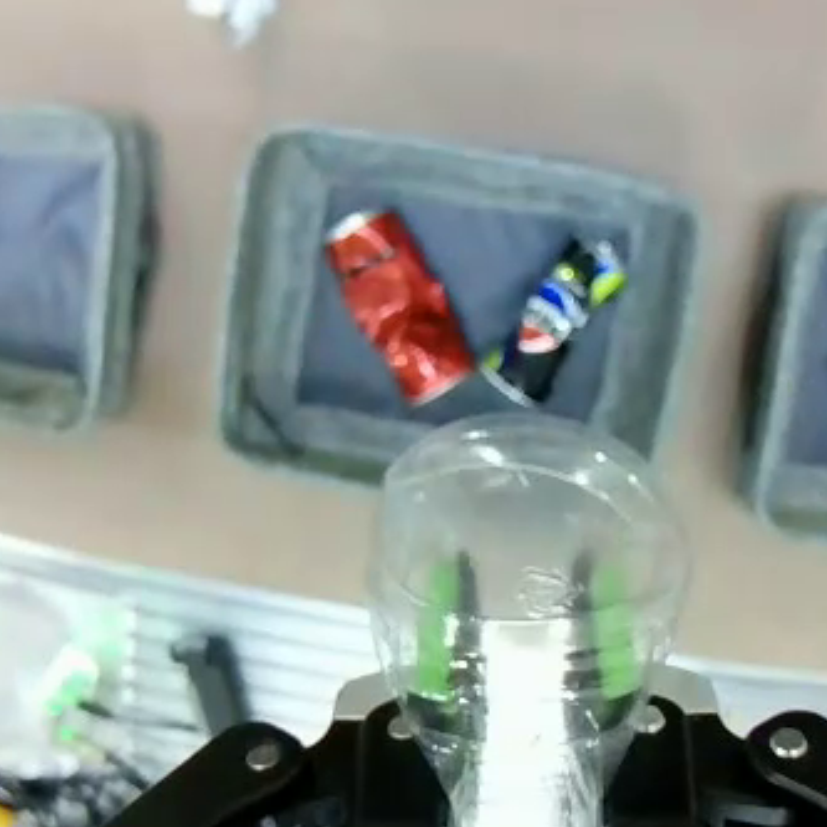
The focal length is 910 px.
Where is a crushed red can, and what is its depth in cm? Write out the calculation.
Position in the image: (401, 311)
Opposite edges: (345, 217), (451, 388)
Size in pixels = √((451 − 345)² + (388 − 217)²) = 201 px
True size ≈ 12.8 cm
Depth = focal length × true size / size in pixels = 910 × 12.8 / 201 = 58.0 cm
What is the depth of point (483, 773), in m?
0.10
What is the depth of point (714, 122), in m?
0.59
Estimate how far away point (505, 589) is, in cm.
11.8
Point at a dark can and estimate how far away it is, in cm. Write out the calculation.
Position in the image: (589, 274)
Opposite edges: (505, 393), (611, 246)
Size in pixels = √((611 − 505)² + (393 − 246)²) = 181 px
True size ≈ 11.5 cm
Depth = focal length × true size / size in pixels = 910 × 11.5 / 181 = 57.8 cm
